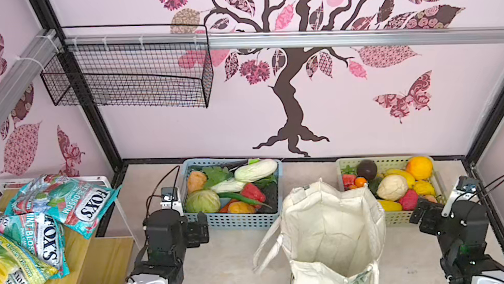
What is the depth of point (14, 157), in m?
0.798
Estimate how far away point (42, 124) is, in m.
0.885
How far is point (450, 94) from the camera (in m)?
1.130
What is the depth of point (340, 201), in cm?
87.0
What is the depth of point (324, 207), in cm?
94.1
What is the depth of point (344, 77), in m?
1.064
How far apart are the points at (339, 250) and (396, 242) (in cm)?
16.4
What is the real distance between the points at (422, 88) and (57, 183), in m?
0.971
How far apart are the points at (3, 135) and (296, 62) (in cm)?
70.1
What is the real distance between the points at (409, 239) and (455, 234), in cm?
35.3
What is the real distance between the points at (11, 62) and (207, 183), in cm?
52.1
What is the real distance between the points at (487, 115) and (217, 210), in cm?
86.9
